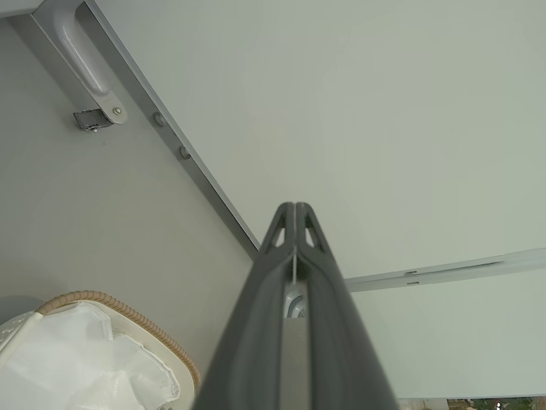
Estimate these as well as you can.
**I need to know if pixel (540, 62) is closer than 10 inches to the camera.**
no

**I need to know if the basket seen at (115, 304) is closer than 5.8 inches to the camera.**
no

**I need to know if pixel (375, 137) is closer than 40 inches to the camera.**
yes

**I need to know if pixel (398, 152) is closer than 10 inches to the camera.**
no

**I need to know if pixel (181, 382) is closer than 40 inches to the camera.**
yes

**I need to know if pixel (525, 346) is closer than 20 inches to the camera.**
no

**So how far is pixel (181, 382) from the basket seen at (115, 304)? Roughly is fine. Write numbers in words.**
seven inches

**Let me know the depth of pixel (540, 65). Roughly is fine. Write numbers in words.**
seventeen inches

